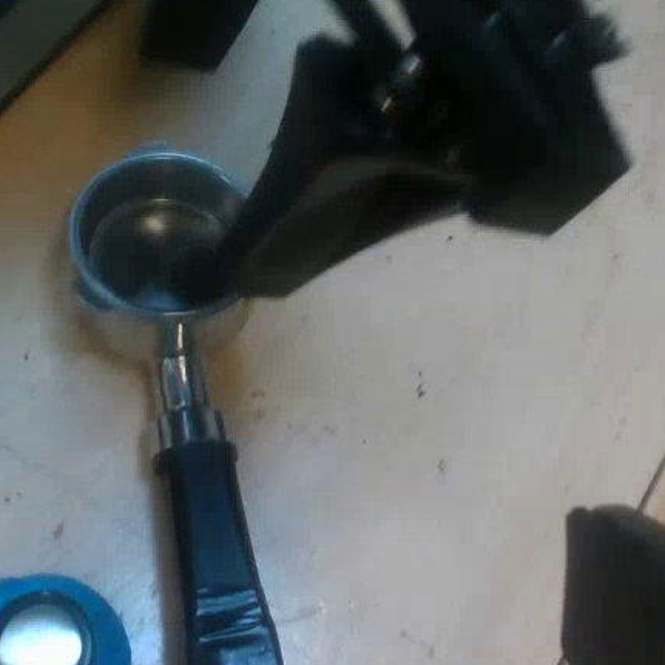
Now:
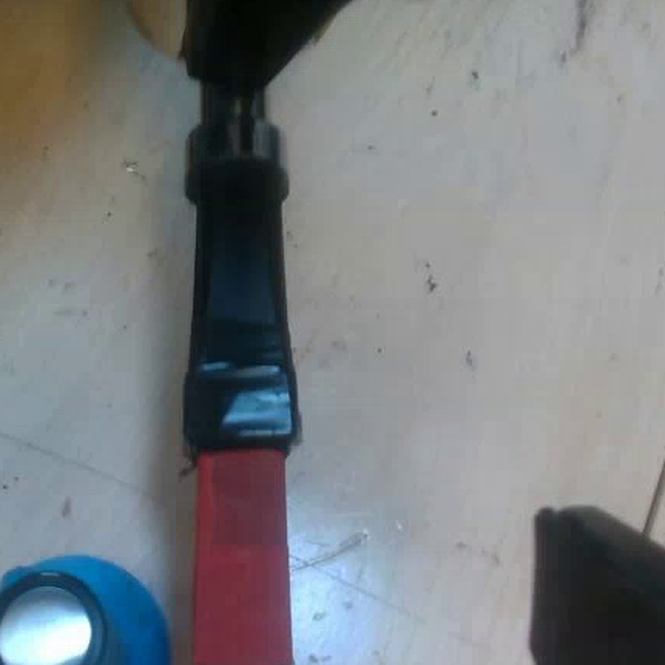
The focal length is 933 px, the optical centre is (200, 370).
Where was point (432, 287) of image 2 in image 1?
[421, 394]
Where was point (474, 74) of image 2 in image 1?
hidden
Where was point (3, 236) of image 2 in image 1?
[48, 271]
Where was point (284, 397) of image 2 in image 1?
moved
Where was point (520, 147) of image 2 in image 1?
[520, 284]
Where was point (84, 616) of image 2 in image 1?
[76, 634]
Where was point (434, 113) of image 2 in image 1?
[450, 238]
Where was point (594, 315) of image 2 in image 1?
[557, 448]
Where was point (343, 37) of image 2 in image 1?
hidden
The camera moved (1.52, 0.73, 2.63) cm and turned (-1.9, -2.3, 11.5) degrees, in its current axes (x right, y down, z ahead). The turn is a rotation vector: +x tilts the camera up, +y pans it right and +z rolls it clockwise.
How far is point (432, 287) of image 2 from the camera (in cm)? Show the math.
Match in image 1: (421, 394)
Lens distortion: small
Without the rotation = (421, 394) rotated by (1.9, 2.3, -11.5) degrees = (458, 315)
Disparity in y = 315 - 287 = 28 px
Pixels from centre = 315 - 370 = -55 px
Depth = (focal length * move down - pixels from centre * move ahead) / disparity = (933 * 0.73 - (-55) * 2.63) / 28 = (681.09 - (-144.65)) / 28 = 825.74 / 28 = 29.5 cm
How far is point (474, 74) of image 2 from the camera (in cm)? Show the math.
Match in image 1: hidden, so can't triangulate
Estimated depth ≈ 31.4 cm
